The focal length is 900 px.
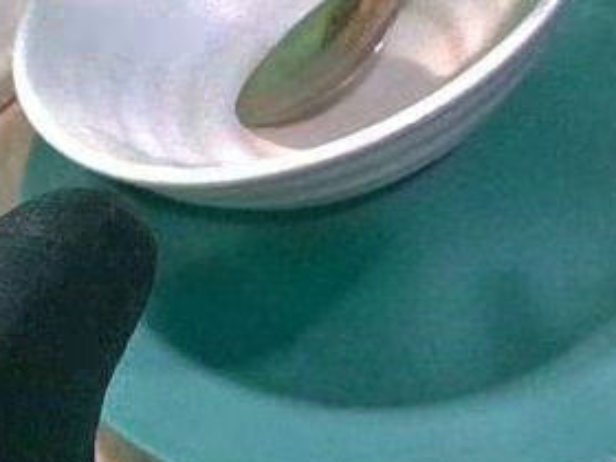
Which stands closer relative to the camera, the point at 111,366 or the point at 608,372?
the point at 111,366

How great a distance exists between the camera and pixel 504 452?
17.8 centimetres

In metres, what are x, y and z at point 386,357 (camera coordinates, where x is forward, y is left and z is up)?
(0.213, -0.018, -0.029)

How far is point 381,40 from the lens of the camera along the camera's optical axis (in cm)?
24.9

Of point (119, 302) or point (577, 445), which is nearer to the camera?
point (119, 302)

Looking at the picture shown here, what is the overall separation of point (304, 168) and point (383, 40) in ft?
0.257

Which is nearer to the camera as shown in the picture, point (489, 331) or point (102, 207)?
point (102, 207)

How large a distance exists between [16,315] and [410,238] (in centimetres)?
16.6

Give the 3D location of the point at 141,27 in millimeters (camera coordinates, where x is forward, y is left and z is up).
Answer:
(261, 48, 59)

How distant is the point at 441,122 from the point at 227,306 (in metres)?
0.076

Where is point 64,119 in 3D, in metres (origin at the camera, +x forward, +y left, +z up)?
(0.222, 0.060, 0.027)

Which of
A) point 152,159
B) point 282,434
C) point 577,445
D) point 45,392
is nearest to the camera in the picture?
point 45,392

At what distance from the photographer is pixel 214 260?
0.794 ft

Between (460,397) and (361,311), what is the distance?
0.114 ft

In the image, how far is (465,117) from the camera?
0.197 meters

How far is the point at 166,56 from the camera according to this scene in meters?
0.263

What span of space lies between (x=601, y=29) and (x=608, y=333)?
96 millimetres

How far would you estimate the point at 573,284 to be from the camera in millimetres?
208

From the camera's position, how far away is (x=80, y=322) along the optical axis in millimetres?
82

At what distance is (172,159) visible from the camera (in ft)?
0.792

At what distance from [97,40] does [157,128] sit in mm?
31

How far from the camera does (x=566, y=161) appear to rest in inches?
9.00

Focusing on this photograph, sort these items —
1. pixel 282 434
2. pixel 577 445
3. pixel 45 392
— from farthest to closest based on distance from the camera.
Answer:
pixel 282 434, pixel 577 445, pixel 45 392
